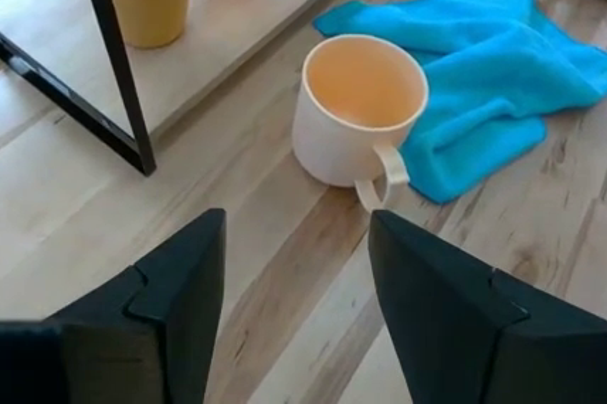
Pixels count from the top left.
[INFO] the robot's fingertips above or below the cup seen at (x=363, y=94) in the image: Below.
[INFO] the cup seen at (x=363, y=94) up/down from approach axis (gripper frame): 2.6 cm down.
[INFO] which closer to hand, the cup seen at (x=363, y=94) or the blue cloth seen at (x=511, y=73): The cup.
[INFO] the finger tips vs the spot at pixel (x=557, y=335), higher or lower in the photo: Higher.
